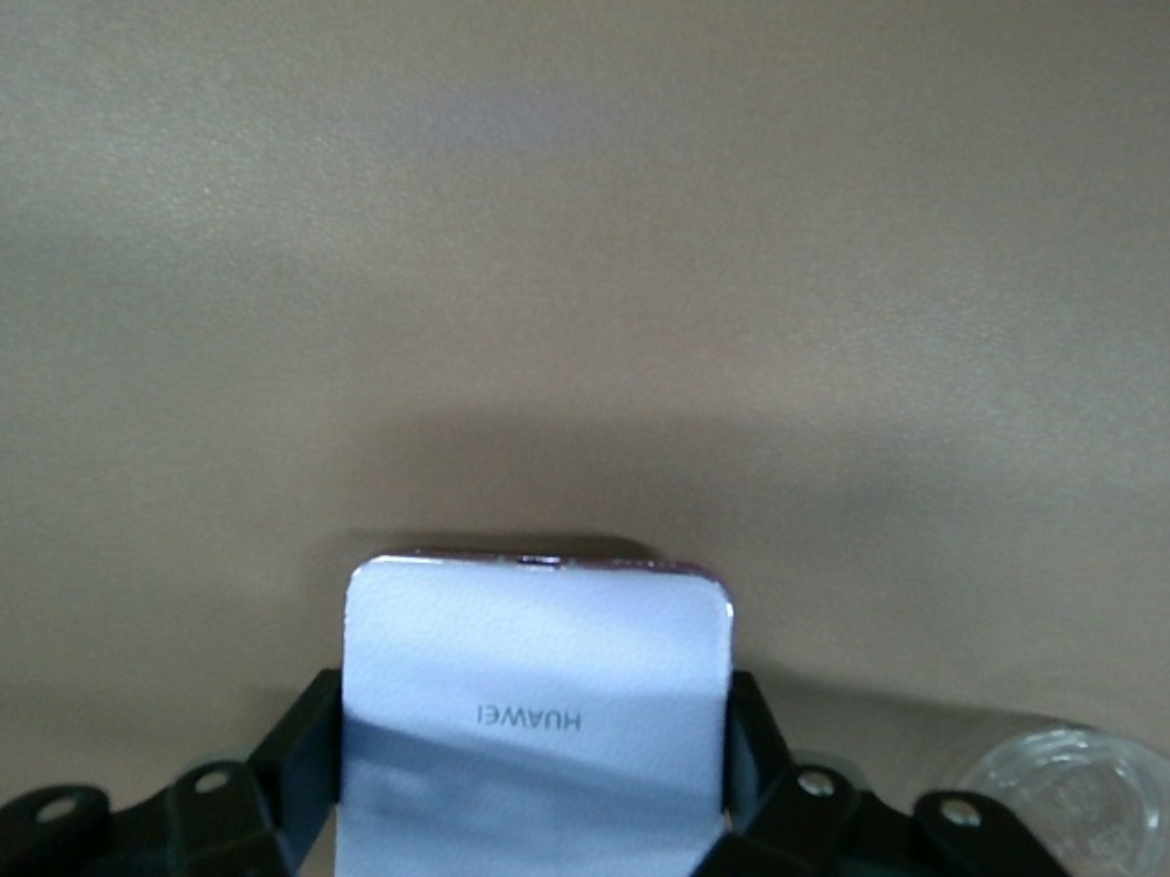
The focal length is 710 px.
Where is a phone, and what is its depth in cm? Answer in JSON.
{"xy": [534, 698], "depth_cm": 13.3}
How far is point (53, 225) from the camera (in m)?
0.137
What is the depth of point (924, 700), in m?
0.169
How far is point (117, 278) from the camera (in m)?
0.139
